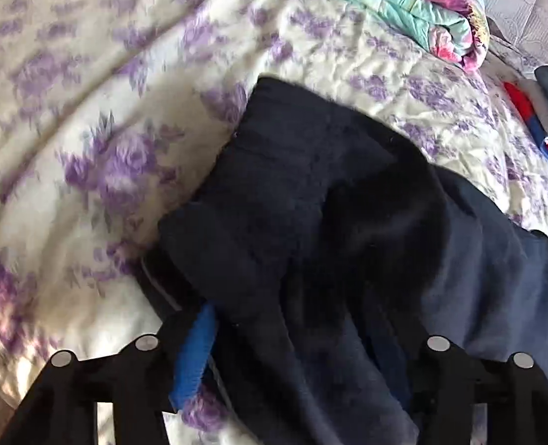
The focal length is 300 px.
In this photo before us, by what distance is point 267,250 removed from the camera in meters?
0.122

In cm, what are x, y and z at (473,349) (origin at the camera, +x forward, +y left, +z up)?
(13.0, -10.8, -7.1)

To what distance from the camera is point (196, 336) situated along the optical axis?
0.283ft

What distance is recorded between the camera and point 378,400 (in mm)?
101

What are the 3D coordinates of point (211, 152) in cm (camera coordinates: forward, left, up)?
(17.0, 3.6, 4.0)

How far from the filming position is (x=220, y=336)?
0.361 feet

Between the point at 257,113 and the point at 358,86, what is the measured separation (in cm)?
15.3

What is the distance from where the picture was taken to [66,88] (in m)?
0.169

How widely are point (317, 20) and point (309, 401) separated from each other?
0.374m

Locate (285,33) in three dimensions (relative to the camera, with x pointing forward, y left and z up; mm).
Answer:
(268, -9, 192)

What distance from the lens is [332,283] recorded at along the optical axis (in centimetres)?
12.5

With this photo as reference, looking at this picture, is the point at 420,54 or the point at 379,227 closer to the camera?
the point at 379,227

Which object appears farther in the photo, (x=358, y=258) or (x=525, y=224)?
(x=525, y=224)

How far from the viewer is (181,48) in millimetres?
213

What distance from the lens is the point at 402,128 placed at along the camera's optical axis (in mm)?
238

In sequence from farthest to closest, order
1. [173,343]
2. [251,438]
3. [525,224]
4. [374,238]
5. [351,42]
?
[351,42]
[525,224]
[374,238]
[251,438]
[173,343]

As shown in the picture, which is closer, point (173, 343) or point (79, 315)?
point (173, 343)

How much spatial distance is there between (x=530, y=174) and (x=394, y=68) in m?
0.237

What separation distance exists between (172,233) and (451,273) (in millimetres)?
129

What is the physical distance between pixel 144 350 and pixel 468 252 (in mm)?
154

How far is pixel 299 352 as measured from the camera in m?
0.109

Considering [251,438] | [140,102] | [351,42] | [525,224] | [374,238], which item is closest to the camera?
[251,438]

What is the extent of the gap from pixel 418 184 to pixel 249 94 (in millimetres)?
133
